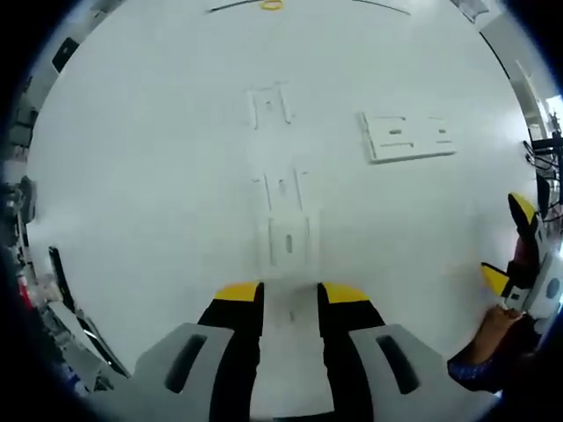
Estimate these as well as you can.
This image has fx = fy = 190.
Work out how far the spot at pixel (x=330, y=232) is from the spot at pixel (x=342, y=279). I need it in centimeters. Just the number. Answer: 3.6
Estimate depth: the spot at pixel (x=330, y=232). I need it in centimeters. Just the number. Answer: 12.2
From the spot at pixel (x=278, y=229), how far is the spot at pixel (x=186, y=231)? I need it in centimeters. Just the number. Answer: 6.9
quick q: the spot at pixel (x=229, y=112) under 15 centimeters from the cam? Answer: yes
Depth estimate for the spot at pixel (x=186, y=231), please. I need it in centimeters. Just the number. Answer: 12.3
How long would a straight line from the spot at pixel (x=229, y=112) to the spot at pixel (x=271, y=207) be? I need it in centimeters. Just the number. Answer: 7.8
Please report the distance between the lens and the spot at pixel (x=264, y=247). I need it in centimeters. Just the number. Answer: 12.2
